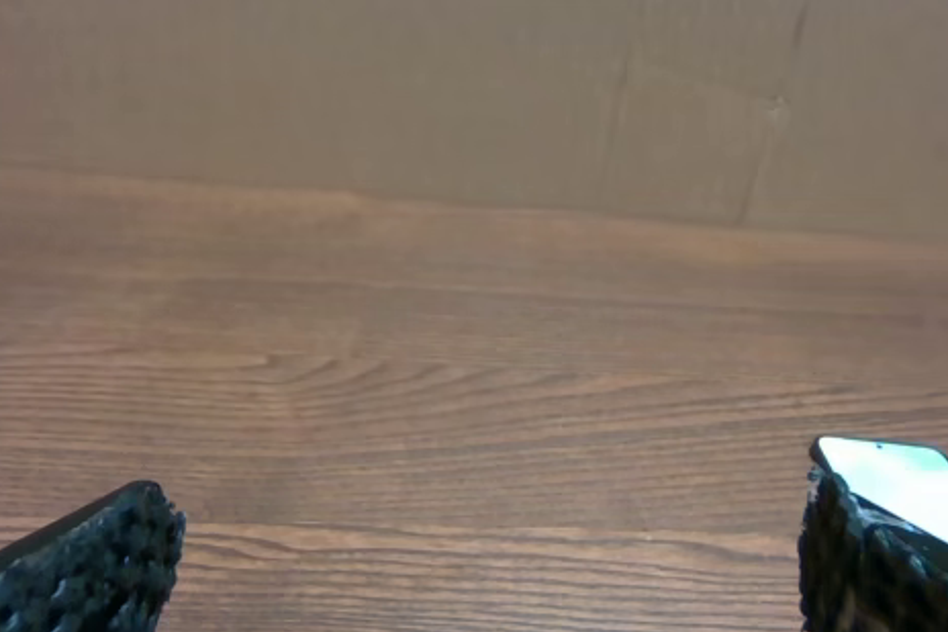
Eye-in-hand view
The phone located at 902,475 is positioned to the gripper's right.
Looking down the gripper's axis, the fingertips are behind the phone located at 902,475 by 20.3 centimeters.
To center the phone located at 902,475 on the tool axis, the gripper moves 21.8 centimeters right and 17.7 centimeters down.
